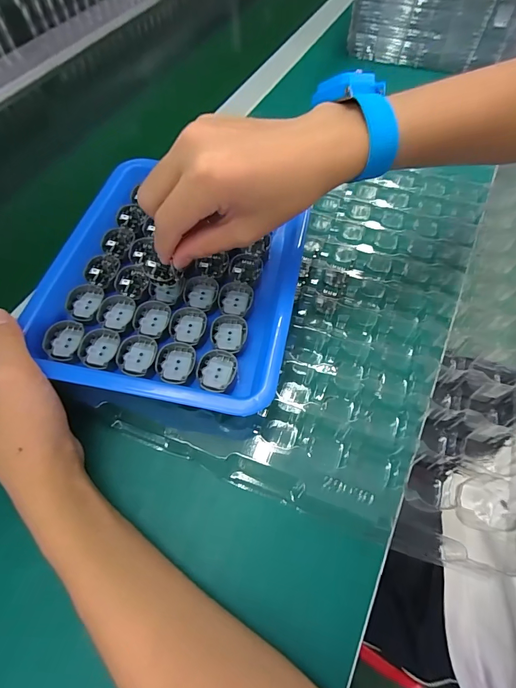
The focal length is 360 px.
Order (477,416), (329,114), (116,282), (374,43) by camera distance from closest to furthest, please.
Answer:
(329,114), (116,282), (477,416), (374,43)

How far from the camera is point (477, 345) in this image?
0.486 meters

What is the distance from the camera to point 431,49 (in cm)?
49.1

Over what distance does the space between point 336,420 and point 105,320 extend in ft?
0.583

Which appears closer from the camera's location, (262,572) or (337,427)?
(262,572)

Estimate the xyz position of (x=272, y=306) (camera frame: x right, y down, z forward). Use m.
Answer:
(0.012, -0.029, 0.280)

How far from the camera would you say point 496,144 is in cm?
24.8

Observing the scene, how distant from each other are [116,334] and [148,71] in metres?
1.349

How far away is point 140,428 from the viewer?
0.255 m

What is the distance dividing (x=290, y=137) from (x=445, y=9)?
0.451 m

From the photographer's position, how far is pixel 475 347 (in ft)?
1.591

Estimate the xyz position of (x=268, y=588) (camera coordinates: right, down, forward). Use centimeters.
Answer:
(0.6, 14.2, 21.1)

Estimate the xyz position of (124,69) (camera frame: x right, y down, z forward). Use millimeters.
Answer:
(-416, -853, 1124)

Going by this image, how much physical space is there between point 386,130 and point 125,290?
0.200 metres

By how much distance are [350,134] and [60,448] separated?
24.0 cm

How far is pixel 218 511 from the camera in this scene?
0.228 meters

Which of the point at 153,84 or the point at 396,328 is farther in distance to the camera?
the point at 153,84

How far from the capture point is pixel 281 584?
212mm

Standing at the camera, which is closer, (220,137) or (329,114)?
(220,137)

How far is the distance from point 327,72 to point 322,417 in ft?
1.742

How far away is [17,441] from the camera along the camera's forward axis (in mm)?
193

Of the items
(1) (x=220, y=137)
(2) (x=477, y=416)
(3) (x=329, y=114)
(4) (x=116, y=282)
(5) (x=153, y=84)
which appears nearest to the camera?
(1) (x=220, y=137)

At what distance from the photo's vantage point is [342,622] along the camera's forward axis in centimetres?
20.2
